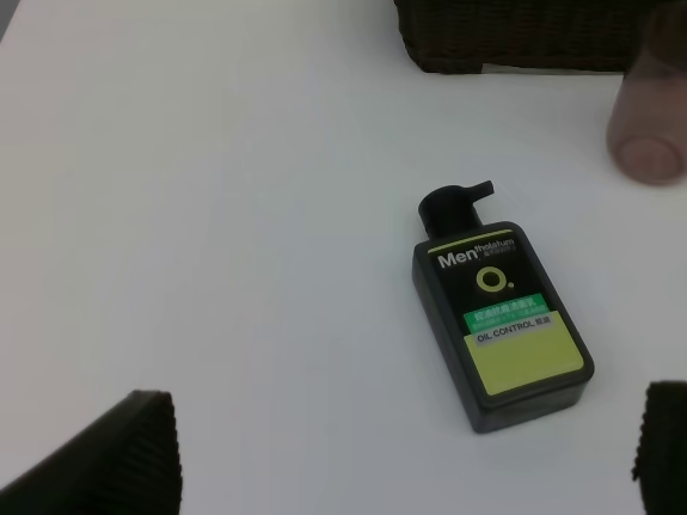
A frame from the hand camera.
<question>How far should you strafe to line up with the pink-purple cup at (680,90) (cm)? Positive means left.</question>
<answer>-16.0</answer>
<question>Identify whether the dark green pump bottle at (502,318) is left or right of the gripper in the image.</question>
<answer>right</answer>
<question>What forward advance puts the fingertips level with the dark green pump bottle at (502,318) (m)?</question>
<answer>0.228</answer>
